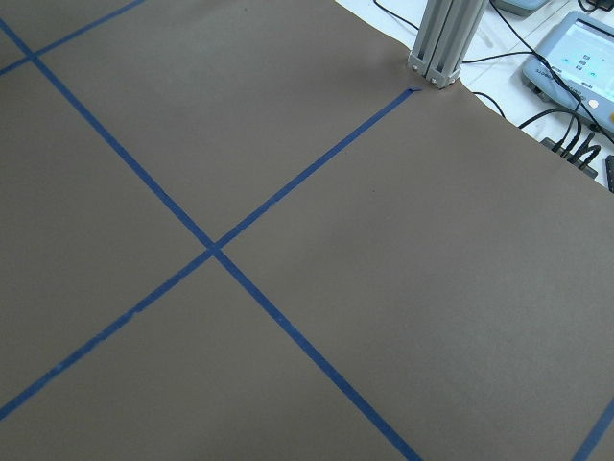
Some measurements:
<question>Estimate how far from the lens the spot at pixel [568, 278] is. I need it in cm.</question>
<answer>Depth: 48.7 centimetres.</answer>
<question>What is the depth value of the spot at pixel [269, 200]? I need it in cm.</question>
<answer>51.9 centimetres or so.</answer>
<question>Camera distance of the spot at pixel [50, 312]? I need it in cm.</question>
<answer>About 44.8 centimetres from the camera.</answer>
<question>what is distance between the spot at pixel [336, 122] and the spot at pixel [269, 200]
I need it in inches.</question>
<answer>Roughly 5.7 inches.</answer>
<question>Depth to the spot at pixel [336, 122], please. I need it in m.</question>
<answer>Roughly 0.576 metres from the viewpoint.</answer>
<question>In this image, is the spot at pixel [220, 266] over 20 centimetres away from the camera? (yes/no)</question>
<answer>Yes</answer>
